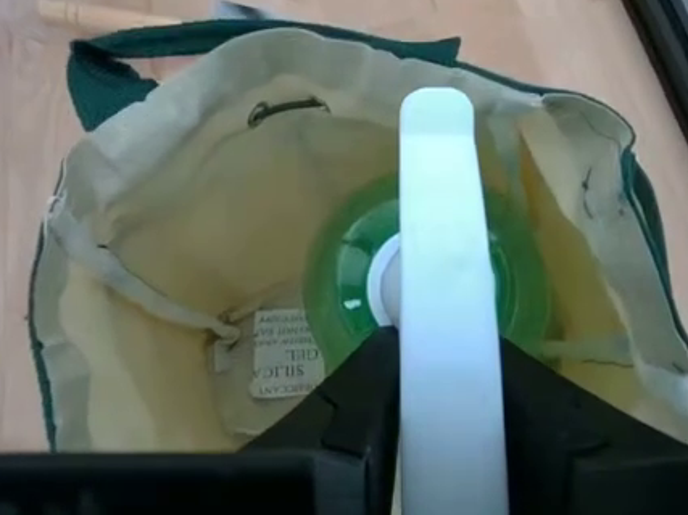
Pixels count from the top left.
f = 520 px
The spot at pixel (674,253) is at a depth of 26.3 cm.
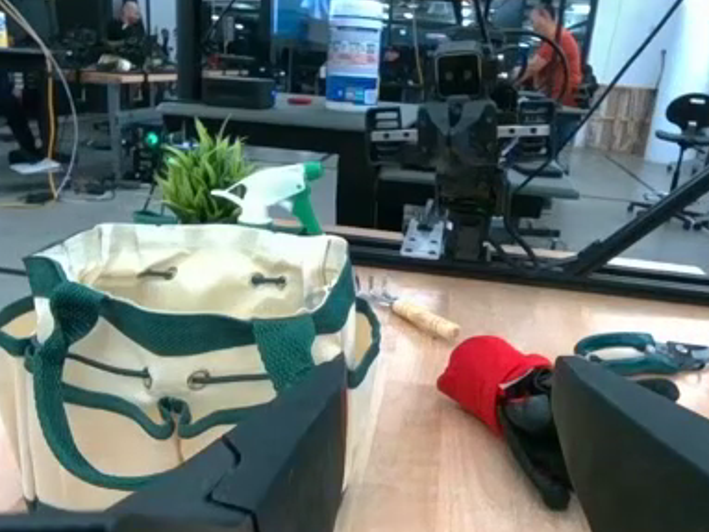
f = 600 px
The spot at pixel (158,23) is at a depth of 517.9 cm.
